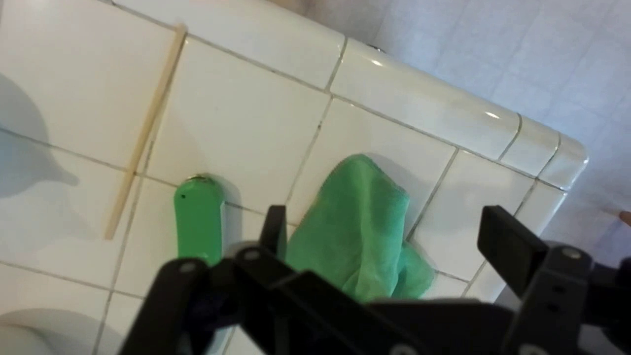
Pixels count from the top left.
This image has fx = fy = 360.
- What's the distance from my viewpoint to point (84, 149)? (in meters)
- It's 0.269 m away.
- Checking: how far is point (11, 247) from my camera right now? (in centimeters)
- I'd say 29.0 cm.
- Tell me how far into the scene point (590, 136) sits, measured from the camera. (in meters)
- Approximately 1.318 m.
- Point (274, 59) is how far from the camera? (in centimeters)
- I'd say 25.9 cm.
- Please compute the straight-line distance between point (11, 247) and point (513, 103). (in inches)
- 53.6 in
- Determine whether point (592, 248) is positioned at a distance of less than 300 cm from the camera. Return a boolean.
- True
